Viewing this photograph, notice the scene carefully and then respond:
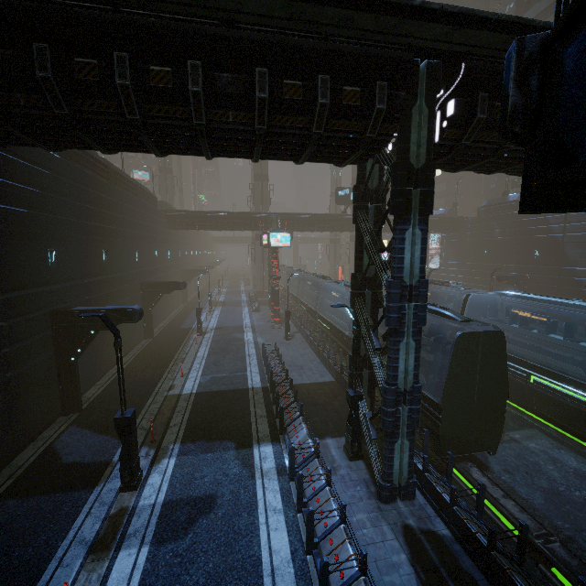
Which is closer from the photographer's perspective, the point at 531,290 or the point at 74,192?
the point at 74,192

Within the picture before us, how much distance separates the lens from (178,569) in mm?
6930

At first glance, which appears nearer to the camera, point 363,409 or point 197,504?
point 197,504

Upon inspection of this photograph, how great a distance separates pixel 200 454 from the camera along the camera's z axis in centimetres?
1088

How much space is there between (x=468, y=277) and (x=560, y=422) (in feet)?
99.5

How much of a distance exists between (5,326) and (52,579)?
7.98 m

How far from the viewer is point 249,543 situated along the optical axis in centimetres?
756

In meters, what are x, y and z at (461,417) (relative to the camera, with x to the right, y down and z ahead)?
(6.03, 4.45, 10.51)

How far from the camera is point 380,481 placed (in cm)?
870

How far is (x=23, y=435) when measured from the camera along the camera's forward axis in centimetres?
1132

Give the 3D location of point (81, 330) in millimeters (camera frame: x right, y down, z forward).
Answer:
(-9387, 1649, 13031)

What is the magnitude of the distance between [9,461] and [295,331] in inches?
790

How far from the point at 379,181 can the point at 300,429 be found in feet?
31.3

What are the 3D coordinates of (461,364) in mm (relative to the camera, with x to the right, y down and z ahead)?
(5851, 2503, 10203)

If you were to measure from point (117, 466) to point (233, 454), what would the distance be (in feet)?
13.1

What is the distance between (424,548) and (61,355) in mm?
15168

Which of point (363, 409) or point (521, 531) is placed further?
point (363, 409)

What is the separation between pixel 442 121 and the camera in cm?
756

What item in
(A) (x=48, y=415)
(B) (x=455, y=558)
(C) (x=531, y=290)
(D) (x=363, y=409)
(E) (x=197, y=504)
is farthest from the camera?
(C) (x=531, y=290)

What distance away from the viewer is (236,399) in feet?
48.9

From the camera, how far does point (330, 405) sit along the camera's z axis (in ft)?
47.1

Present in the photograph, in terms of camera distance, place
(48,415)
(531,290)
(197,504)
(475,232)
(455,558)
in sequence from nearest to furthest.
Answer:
(455,558) < (197,504) < (48,415) < (531,290) < (475,232)

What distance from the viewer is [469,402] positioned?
34.4 feet
